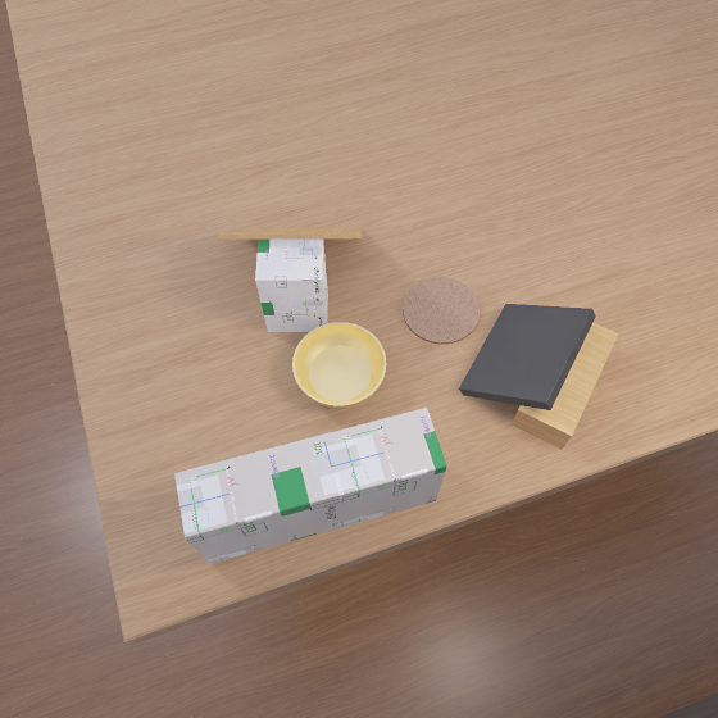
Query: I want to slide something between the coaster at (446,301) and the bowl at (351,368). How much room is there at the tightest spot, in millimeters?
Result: 51 millimeters
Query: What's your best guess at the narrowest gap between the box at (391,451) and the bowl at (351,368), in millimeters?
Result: 54 millimeters
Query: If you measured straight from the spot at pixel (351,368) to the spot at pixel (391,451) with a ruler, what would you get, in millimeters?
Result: 171 millimeters
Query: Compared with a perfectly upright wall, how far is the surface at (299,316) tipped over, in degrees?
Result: 0°
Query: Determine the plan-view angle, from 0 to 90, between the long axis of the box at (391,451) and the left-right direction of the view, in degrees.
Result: 16°
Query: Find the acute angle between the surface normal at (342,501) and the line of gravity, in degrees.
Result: 90°
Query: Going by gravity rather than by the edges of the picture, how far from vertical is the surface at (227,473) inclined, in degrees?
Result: 90°
